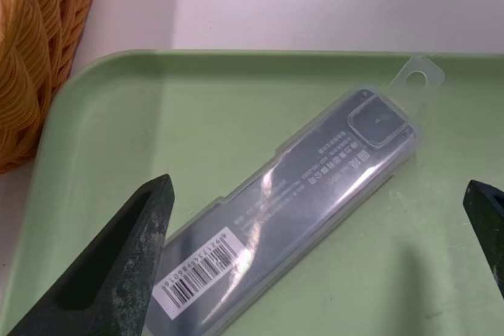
What's the translucent grey plastic case's width? [centimetres]
Answer:
3.4 centimeters
I'm curious how wide the white barcode sticker is. [centimetres]
Answer:
1.3 centimeters
Compute the real length of the translucent grey plastic case. [centimetres]
Answer:
12.4 centimeters
wondering how long the white barcode sticker is
[centimetres]
Answer:
3.4 centimeters
